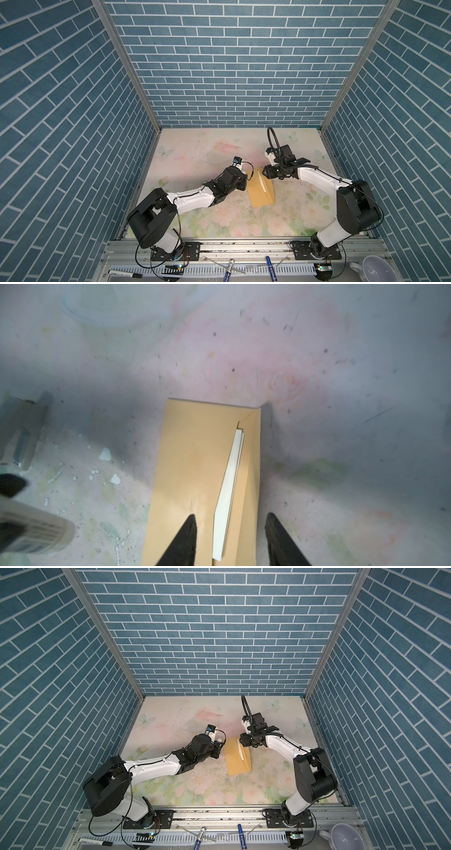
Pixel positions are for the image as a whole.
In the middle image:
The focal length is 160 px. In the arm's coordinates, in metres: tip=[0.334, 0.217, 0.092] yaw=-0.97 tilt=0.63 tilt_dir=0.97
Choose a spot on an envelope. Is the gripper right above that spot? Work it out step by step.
Envelope: pixel (195, 454)
Spot straight below the gripper: (245, 491)
Offset right in the image ≈ -0.058 m
Offset up in the image ≈ 0.035 m
Image right, in the arm's axes = (cos(yaw), sin(yaw)) = (cos(-0.97), sin(-0.97)) = (0.565, -0.825)
Image up, in the arm's axes = (-sin(yaw), cos(yaw)) = (0.825, 0.565)
Move = offset right × image right + offset up × image up = -0.058 × (0.565, -0.825) + 0.035 × (0.825, 0.565) = (-0.004, 0.068) m
Goal = tip + move = (0.334, 0.217) + (-0.004, 0.068) = (0.330, 0.285) m
Distance to move = √((-0.004)² + 0.068²) = 0.068 m
Lined up (within 0.02 m)? 0.068 ≥ 0.02, so no
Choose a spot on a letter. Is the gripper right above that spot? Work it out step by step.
Letter: pixel (230, 474)
Spot straight below the gripper: (245, 491)
Offset right in the image ≈ -0.016 m
Offset up in the image ≈ 0.015 m
Image right, in the arm's axes = (cos(yaw), sin(yaw)) = (cos(-0.97), sin(-0.97)) = (0.565, -0.825)
Image up, in the arm's axes = (-sin(yaw), cos(yaw)) = (0.825, 0.565)
Move = offset right × image right + offset up × image up = -0.016 × (0.565, -0.825) + 0.015 × (0.825, 0.565) = (0.003, 0.022) m
Goal = tip + move = (0.334, 0.217) + (0.003, 0.022) = (0.337, 0.239) m
Distance to move = √(0.003² + 0.022²) = 0.022 m
Lined up (within 0.02 m)? 0.022 ≥ 0.02, so no
